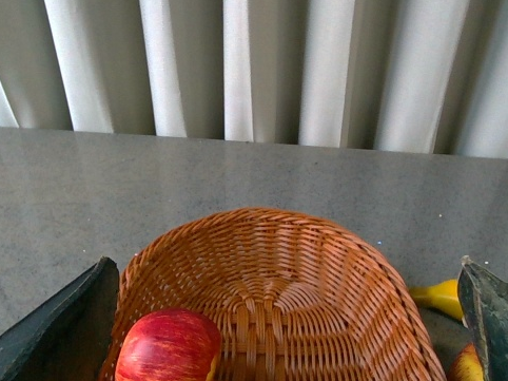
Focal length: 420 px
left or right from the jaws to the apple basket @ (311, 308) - right
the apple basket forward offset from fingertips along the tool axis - 197 millimeters
